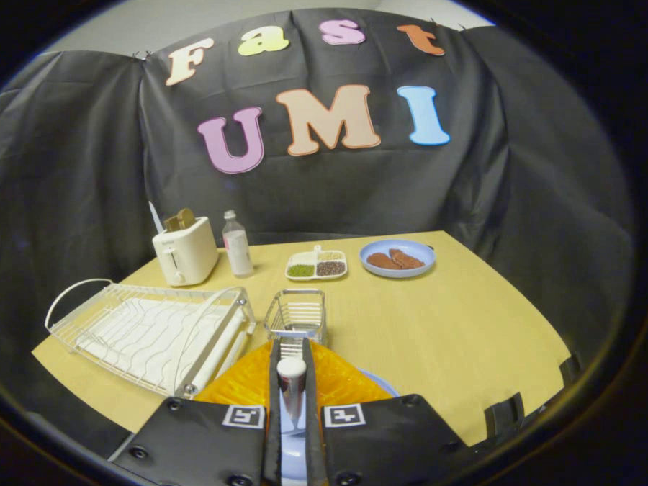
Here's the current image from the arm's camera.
(1) How far away does the orange ribbed plate at (343, 381) sit from the point where this was shot (millimeters)? Just the number.
Solution: 89
(2) Camera-to-point at (408, 147) range (millimeters)? Just the number.
Solution: 747
(3) Which is closest to the camera between the point at (375, 276) and the point at (441, 301)?
Solution: point at (441, 301)
